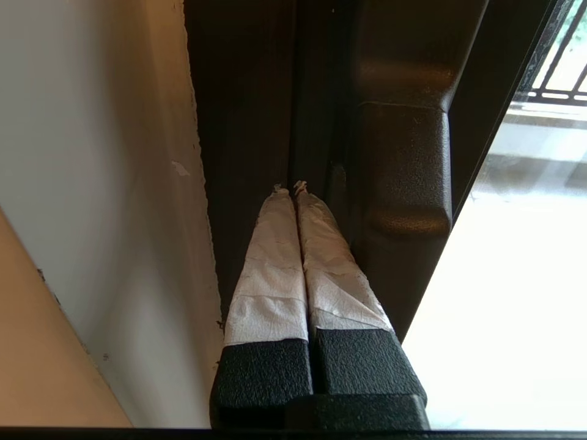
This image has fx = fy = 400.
distance camera the surface at <452, 294>

1.40 m.

distance camera the surface at <531, 343>

1.29 m.

distance camera the surface at <516, 336>

1.31 m.

distance camera the surface at <451, 324>

1.33 m.

distance camera the surface at <545, 334>

1.32 m.

distance camera the surface at <553, 375>

1.22 m.

